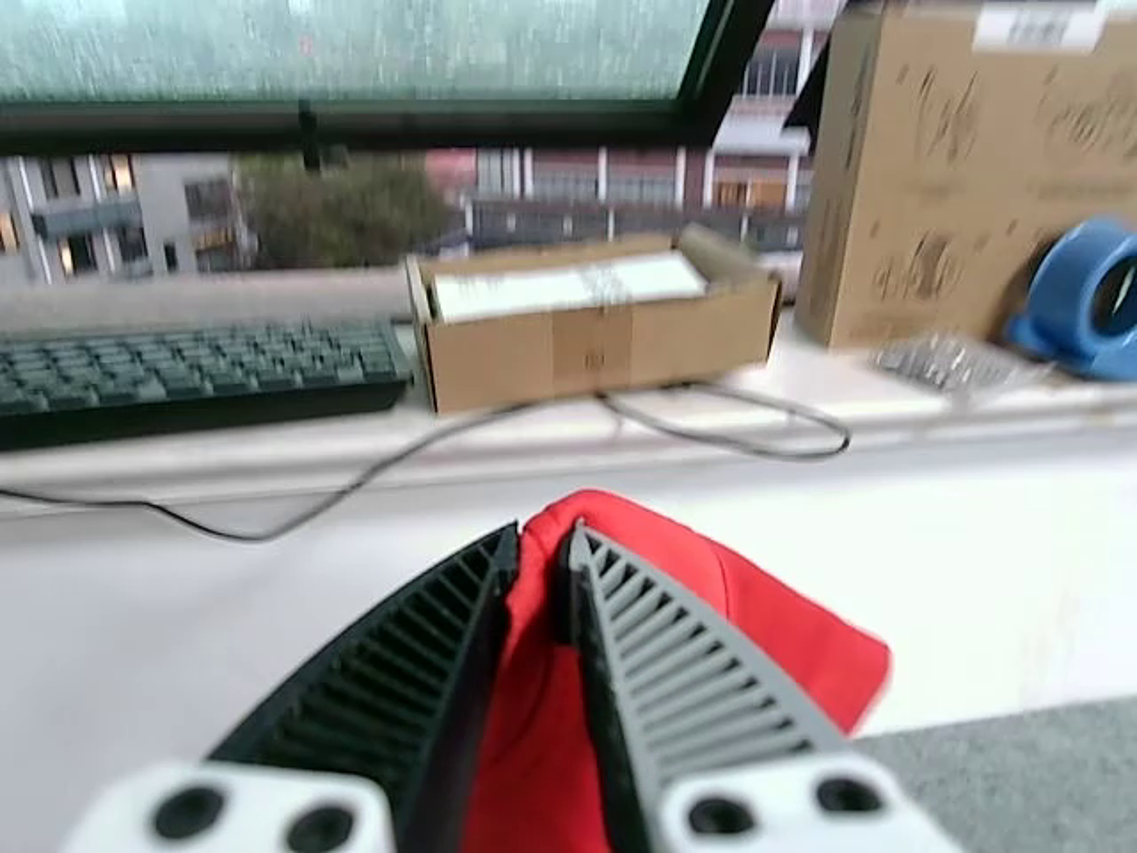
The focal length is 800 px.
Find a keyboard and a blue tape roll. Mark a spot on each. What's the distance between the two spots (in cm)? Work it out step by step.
Keyboard: at (198, 366), depth: about 40.1 cm
Blue tape roll: at (1088, 295), depth: about 45.5 cm
Difference across the image: about 48.0 cm
Depth difference = 45.5 - 40.1 = 5.4 cm
Total distance = sqrt(difference across the image^2 + depth difference^2) = sqrt(48.0^2 + 5.4^2) = 48.3 cm
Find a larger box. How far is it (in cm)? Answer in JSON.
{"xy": [969, 160], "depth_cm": 46.5}
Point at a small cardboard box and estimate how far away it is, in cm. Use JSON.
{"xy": [597, 329], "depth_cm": 40.7}
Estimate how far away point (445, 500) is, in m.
0.427
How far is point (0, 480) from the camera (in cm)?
35.2
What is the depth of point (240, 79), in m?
0.760
